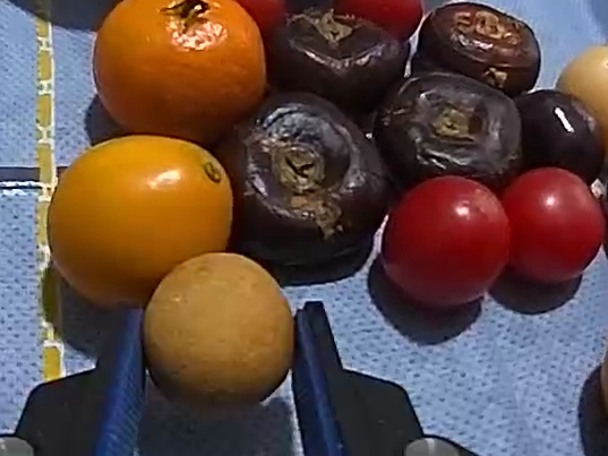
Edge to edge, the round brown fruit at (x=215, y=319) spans 2.5 centimeters.
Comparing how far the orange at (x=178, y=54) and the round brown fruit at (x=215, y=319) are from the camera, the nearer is the round brown fruit.
